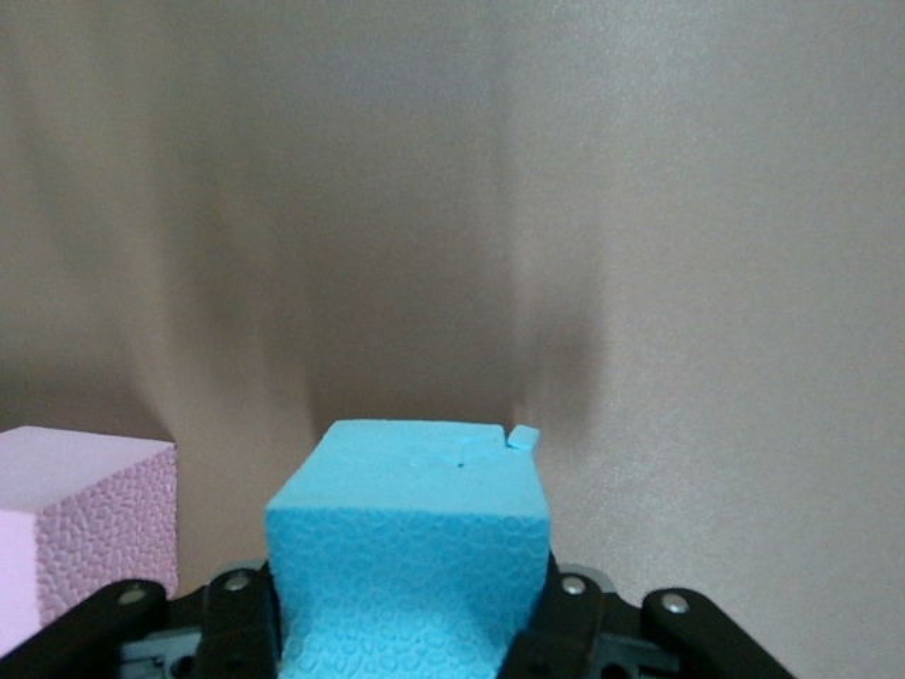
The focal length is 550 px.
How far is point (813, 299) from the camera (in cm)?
16.6
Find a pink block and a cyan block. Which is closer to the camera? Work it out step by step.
Pink block: at (86, 498), depth ≈ 15.9 cm
Cyan block: at (410, 526), depth ≈ 10.6 cm
Depths: 10.6 < 15.9
Answer: cyan block
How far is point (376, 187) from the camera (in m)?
0.176
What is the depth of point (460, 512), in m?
0.106
